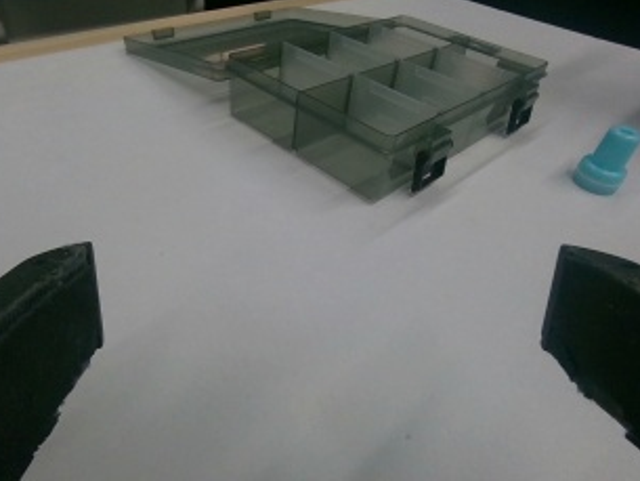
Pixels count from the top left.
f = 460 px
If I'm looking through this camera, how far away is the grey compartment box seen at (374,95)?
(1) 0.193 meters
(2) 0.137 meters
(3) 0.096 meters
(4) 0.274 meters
4
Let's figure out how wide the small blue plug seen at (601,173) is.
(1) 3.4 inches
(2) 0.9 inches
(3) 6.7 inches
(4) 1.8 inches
2
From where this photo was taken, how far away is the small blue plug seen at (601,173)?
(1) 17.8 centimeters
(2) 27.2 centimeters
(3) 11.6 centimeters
2
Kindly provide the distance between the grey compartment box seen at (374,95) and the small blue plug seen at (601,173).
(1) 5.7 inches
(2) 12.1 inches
1
